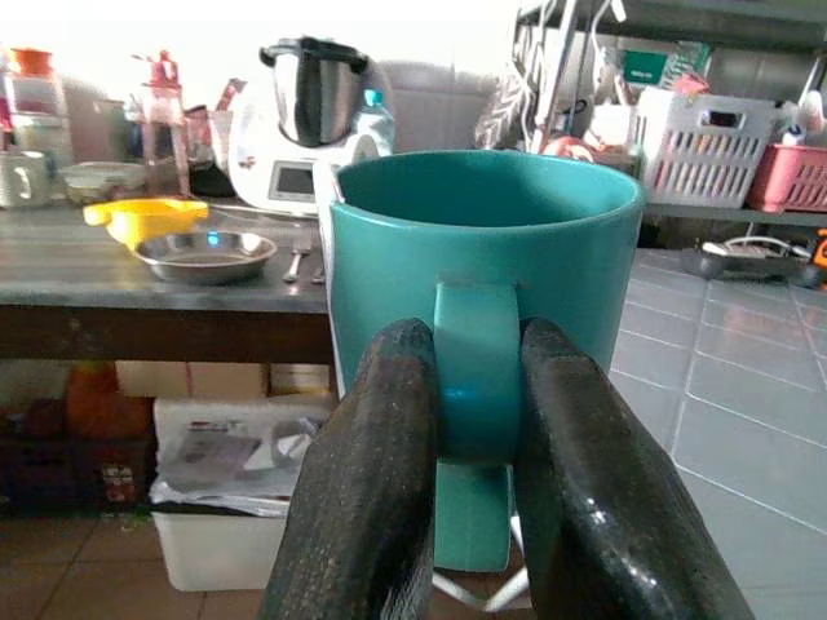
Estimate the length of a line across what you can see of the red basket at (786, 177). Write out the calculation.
True size: about 12.1 cm
Edges: (786, 146), (786, 209)
Apparent size = 209 - 146 = 63 px
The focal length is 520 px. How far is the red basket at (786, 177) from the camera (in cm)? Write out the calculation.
Depth = focal length * true size / apparent size = 520 * 12.1 / 63 = 99.9 cm
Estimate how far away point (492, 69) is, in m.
1.19
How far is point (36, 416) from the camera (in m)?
1.10
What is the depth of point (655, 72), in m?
1.11
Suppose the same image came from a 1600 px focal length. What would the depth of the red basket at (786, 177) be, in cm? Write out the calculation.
Depth = focal length * true size / apparent size = 1600 * 12.1 / 63 = 307.3 cm
